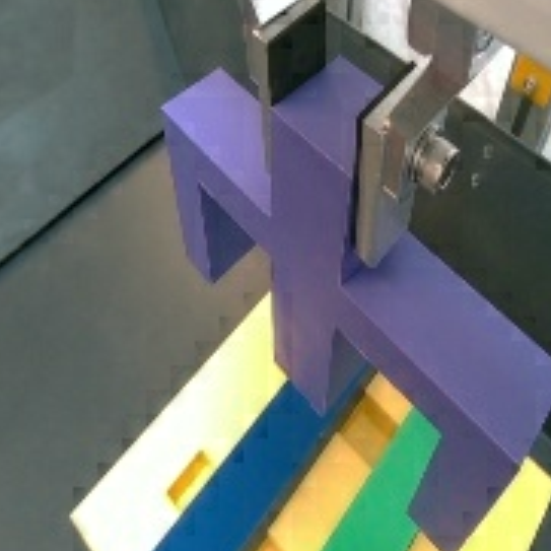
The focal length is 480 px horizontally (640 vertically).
(1) how far is pixel (330, 114) from pixel (50, 333) in real life
In inches, please.
Solution: 14.8
(2) Figure out whether pixel (330, 114) or pixel (59, 461) is nearer the camera.
Solution: pixel (330, 114)
(3) If you measured from the camera, would pixel (50, 333) or pixel (540, 327) be closer?
Solution: pixel (540, 327)
